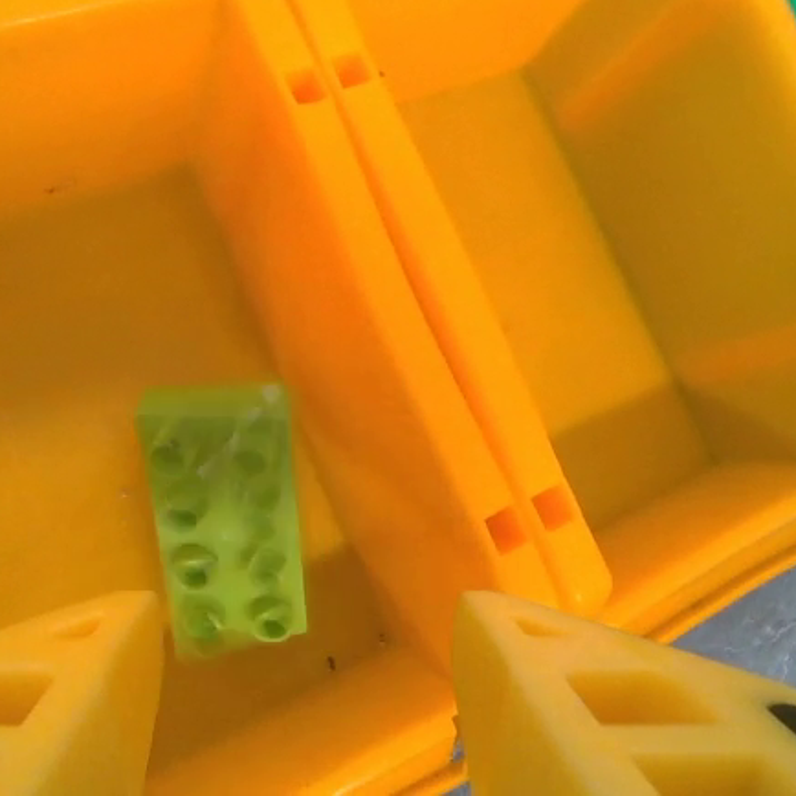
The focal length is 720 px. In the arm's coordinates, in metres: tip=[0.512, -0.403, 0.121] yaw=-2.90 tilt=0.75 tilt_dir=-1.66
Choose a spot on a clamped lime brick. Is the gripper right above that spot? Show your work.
Clamped lime brick: at (215, 442)
Where the gripper would land: (217, 590)
Offset right in the image ≈ -0.002 m
Offset up in the image ≈ 0.032 m
Image right, in the arm's axes = (cos(yaw), sin(yaw)) = (cos(-2.90), sin(-2.90)) = (-0.971, -0.239)
Image up, in the arm's axes = (-sin(yaw), cos(yaw)) = (0.239, -0.971)
Move = offset right × image right + offset up × image up = -0.002 × (-0.971, -0.239) + 0.032 × (0.239, -0.971) = (0.010, -0.031) m
New position = tip + move = (0.512, -0.403) + (0.010, -0.031) = (0.522, -0.434) m
Distance to move = √(0.010² + (-0.031)²) = 0.033 m
Lined up (within 0.02 m)? 0.033 ≥ 0.02, so no
